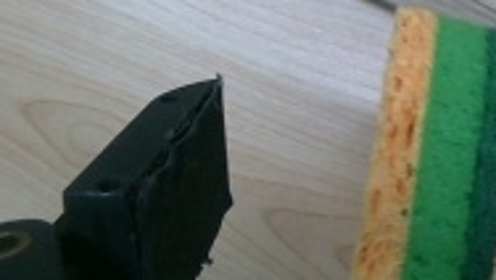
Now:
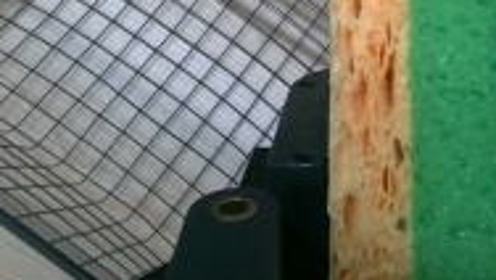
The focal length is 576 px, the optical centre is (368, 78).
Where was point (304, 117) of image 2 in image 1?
on the gripper
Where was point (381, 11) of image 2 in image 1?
moved
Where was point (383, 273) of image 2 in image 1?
moved
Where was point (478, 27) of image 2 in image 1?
moved
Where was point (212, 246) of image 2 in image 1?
on the gripper
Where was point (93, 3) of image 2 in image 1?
out of view
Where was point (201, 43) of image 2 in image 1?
out of view
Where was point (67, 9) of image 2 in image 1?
out of view
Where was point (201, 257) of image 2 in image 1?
on the gripper
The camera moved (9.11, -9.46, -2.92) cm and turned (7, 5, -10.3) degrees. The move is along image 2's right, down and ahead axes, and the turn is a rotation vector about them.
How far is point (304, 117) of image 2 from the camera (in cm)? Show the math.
Same point in image 1: it moves with the camera, so can't triangulate
Depth by eye ≈ 9.3 cm
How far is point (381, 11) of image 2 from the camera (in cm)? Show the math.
Same point in image 1: it moved, so can't triangulate
Depth by eye ≈ 7.4 cm
